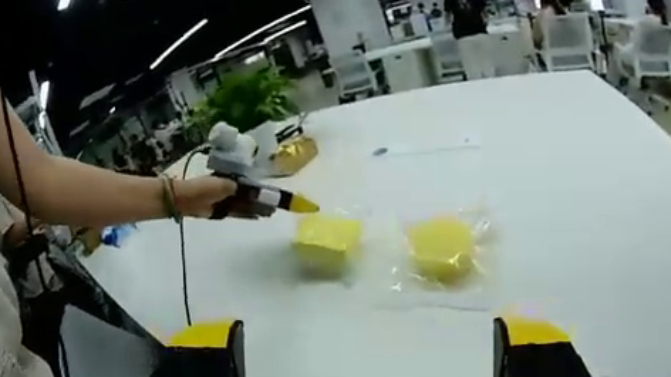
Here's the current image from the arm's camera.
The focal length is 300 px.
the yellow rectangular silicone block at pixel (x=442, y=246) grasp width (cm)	7.5
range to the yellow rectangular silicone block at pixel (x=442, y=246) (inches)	13.3
